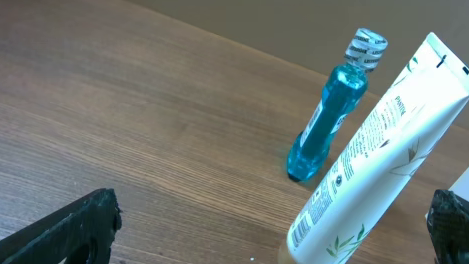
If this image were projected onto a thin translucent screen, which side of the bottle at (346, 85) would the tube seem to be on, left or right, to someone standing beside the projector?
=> Right.
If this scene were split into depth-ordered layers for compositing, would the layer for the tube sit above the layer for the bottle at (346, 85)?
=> Yes.
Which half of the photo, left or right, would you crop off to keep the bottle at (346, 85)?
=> Left.
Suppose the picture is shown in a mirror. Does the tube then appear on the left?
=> Yes.
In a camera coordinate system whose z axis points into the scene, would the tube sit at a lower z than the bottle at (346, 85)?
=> Yes.
